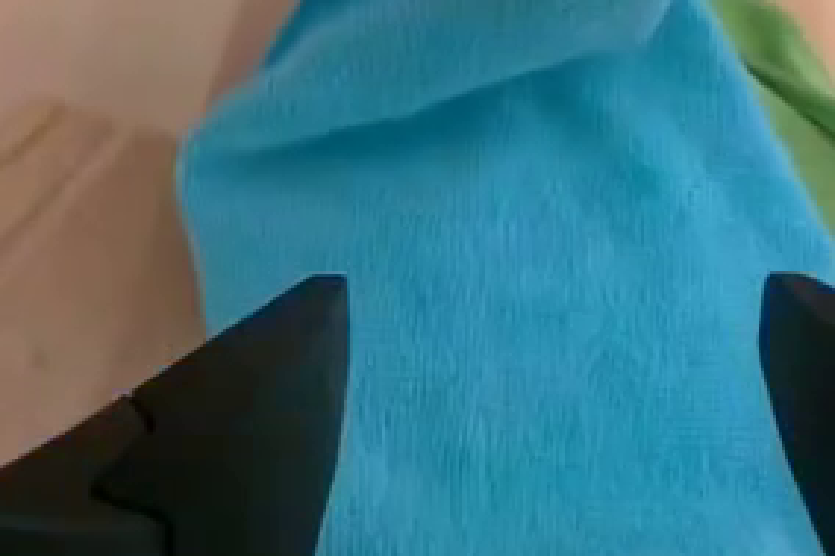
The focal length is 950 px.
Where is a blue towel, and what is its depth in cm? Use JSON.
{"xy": [518, 201], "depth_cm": 20.5}
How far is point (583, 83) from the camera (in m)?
0.21
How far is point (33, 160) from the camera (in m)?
0.23
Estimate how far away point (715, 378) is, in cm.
20.1
